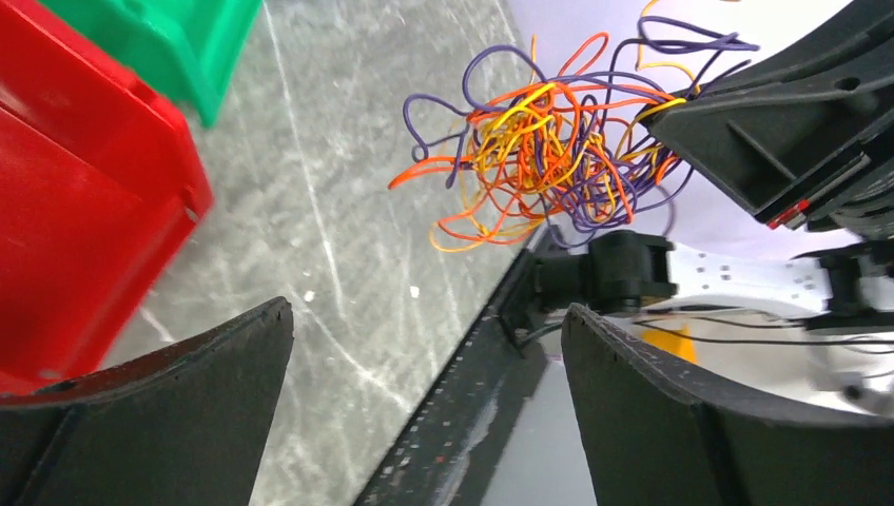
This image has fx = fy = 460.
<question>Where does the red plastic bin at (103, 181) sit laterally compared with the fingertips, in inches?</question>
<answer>Close to 6.7 in left.</answer>
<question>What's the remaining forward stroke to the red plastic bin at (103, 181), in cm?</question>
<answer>9.2 cm in the pointing direction.</answer>
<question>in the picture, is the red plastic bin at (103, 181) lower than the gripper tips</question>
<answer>No.</answer>
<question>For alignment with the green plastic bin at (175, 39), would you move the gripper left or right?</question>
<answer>Left!</answer>
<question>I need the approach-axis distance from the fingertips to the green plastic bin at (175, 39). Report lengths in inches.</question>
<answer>4.4 in from the fingertips.</answer>
